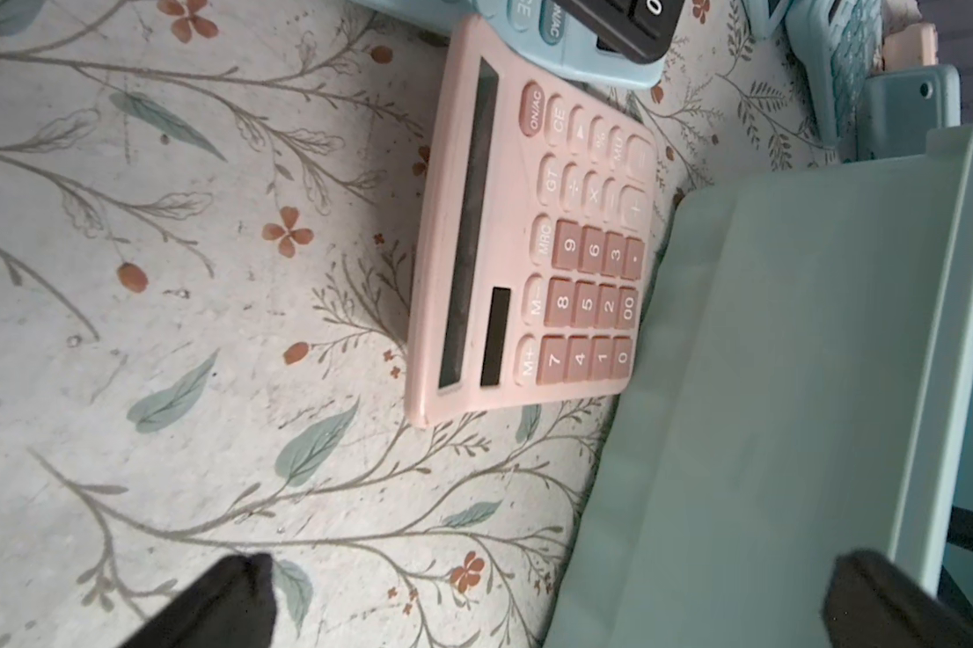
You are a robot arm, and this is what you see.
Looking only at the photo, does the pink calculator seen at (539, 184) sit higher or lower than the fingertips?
higher
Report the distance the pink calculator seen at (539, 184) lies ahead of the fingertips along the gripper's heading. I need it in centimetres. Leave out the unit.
14.6
